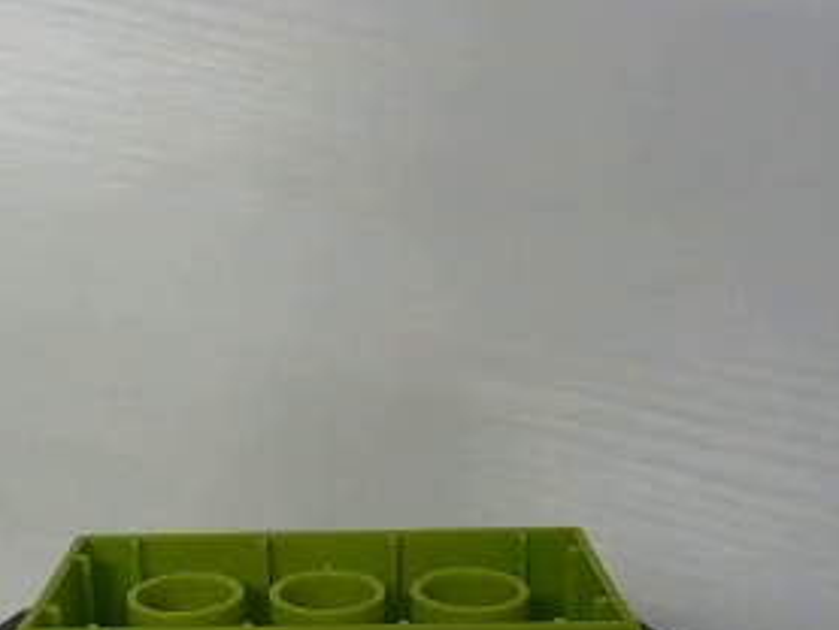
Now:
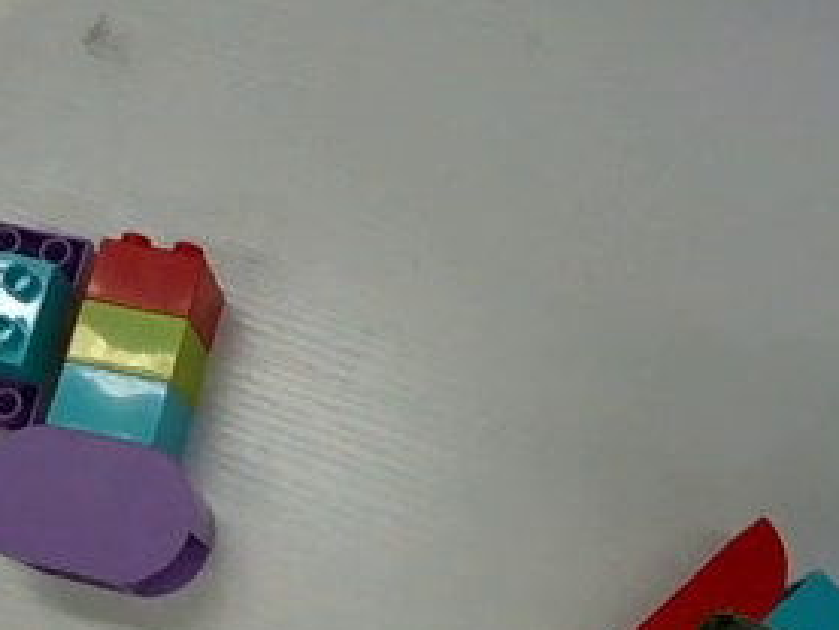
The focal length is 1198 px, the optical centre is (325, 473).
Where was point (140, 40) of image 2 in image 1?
out of view
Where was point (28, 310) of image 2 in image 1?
out of view
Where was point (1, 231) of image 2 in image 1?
out of view
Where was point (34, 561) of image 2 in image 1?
out of view
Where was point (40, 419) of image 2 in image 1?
out of view
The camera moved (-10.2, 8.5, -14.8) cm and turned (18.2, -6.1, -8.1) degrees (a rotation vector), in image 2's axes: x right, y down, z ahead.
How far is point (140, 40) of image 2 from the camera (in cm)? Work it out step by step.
Match in image 1: out of view, so can't triangulate
Depth ≈ 39.0 cm
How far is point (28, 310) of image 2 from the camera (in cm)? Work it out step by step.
Match in image 1: out of view, so can't triangulate
Depth ≈ 33.1 cm
